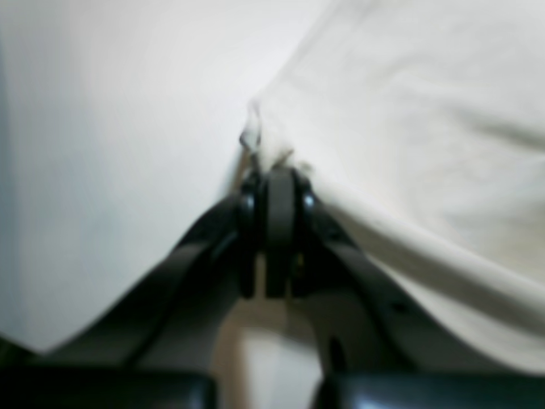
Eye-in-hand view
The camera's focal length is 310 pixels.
How much distance separates the camera from point (499, 126)? Answer in cm. -> Approx. 20.8 cm.
point (451, 276) further than 9.7 cm from cam
(Y/N) -> Y.
Please report the distance between the lens and point (445, 171). Answer in cm. -> Approx. 20.0 cm.
what depth is point (0, 305) at
Answer in cm. -> Approx. 16.7 cm.
